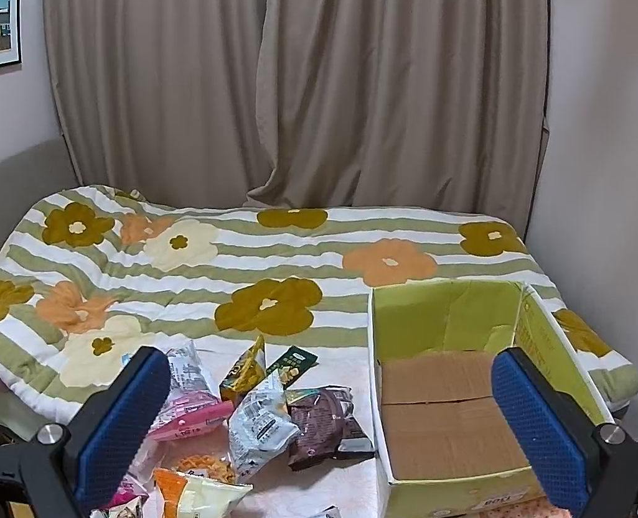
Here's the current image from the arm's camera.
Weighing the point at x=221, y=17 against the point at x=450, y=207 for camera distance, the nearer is the point at x=221, y=17.
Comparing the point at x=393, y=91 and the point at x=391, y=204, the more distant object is the point at x=391, y=204.
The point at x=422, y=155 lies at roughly 1.48 m from the camera.
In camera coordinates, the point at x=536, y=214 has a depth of 1.42 m.
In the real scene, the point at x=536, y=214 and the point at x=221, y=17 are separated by 1.52 m, point to point.
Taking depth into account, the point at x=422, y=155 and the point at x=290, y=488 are 1.37 m apart.
